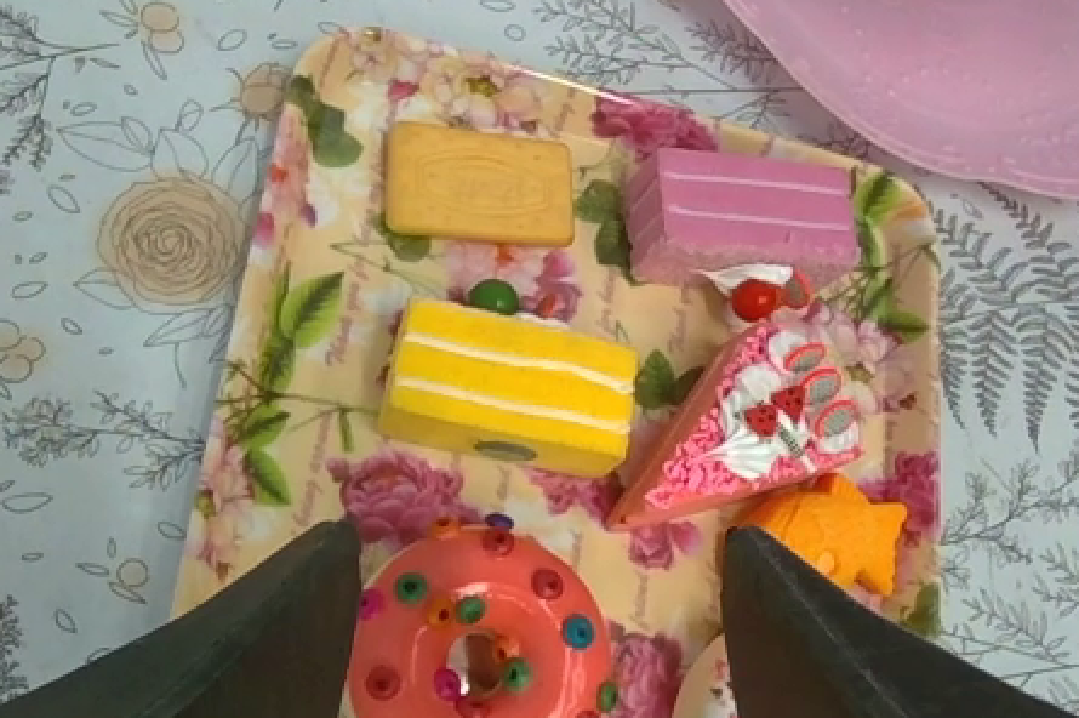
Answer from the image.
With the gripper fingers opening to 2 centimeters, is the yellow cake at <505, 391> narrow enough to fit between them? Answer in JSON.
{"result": false}
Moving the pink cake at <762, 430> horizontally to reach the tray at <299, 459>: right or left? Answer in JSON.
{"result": "left"}
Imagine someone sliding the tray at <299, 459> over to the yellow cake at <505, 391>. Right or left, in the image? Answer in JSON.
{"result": "right"}
